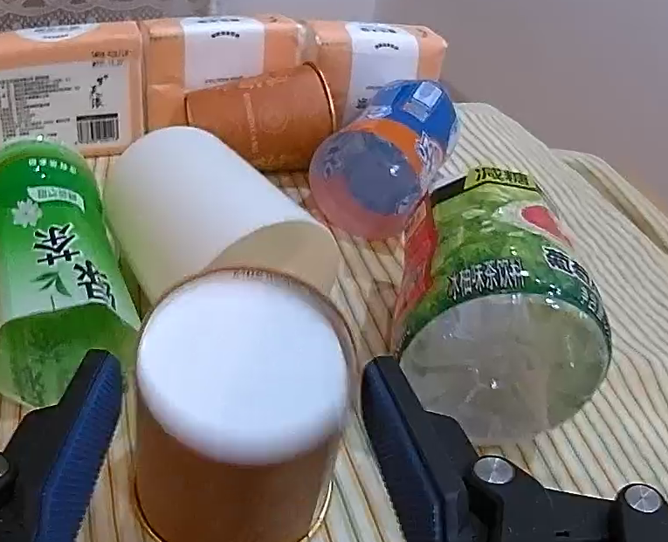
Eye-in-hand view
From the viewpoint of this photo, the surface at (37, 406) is 0.182 m away.
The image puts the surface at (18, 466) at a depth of 0.072 m.
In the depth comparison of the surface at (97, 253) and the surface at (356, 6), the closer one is the surface at (97, 253).
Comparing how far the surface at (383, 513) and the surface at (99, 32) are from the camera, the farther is the surface at (99, 32).
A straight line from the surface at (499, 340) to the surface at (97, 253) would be 0.147 m long.
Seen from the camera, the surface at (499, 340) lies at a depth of 0.174 m.
